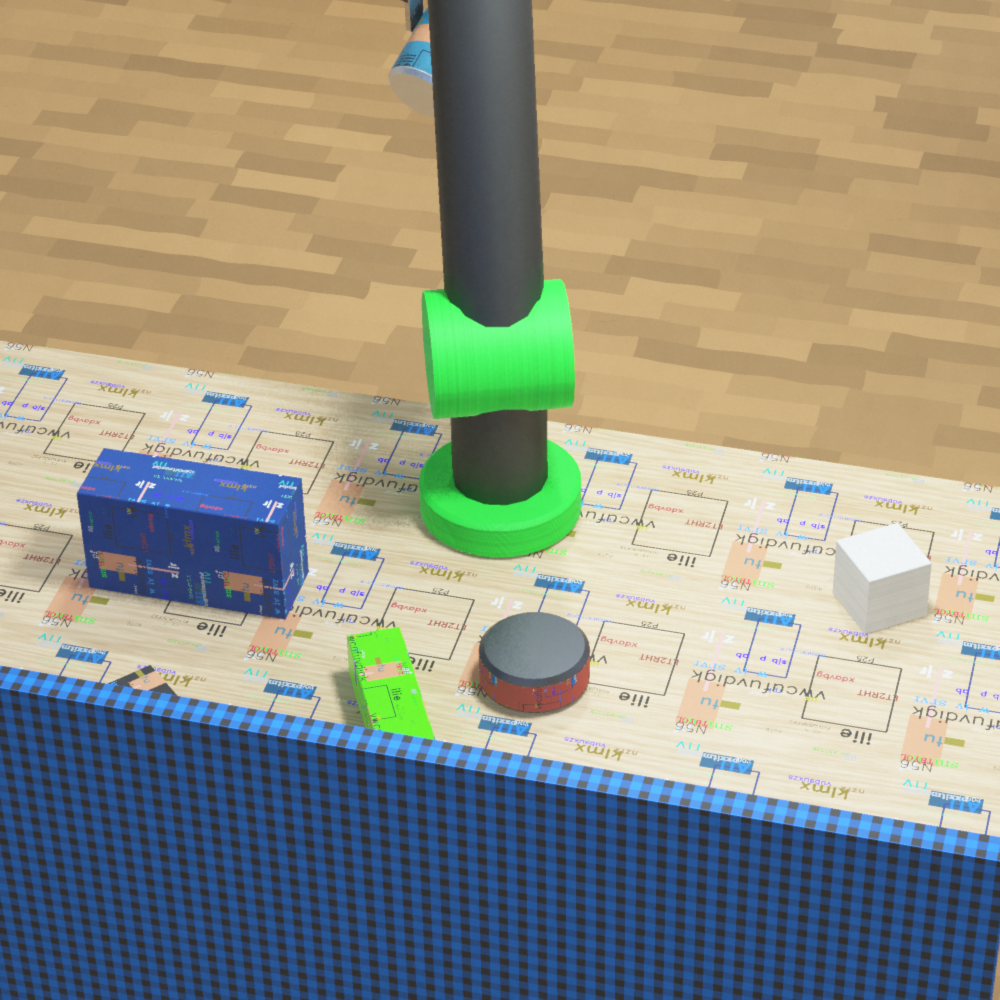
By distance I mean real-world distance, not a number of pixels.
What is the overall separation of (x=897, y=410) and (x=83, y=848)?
191.9 cm

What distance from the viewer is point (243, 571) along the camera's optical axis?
2.29 metres

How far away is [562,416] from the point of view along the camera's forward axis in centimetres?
365.0

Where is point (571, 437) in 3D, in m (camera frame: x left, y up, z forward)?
(-0.061, 0.053, 2.491)

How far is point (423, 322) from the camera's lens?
7.660 ft

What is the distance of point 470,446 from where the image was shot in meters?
2.34

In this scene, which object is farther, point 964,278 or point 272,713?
point 964,278

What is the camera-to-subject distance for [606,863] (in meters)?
1.80

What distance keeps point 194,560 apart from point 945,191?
1.99m

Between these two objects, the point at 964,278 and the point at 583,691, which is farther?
the point at 964,278

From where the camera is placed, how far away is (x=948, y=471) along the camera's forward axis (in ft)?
11.65

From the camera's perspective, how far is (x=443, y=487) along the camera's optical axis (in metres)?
2.38

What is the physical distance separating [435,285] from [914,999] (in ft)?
7.16

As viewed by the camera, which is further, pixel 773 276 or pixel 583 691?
pixel 773 276

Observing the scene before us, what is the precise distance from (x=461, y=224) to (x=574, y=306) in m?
1.60

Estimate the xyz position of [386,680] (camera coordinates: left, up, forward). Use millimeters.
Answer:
(85, -135, 2199)

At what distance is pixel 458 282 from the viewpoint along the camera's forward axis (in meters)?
2.26
